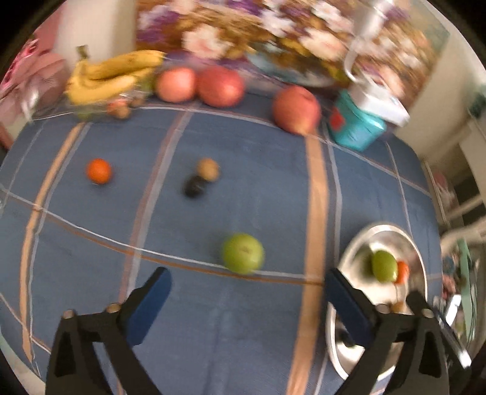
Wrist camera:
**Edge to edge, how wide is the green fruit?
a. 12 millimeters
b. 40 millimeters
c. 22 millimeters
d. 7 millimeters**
b

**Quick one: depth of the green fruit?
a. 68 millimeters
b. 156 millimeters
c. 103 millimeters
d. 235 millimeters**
b

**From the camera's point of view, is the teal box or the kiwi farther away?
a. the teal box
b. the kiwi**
a

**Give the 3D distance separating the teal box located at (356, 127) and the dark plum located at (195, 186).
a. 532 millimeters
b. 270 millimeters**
b

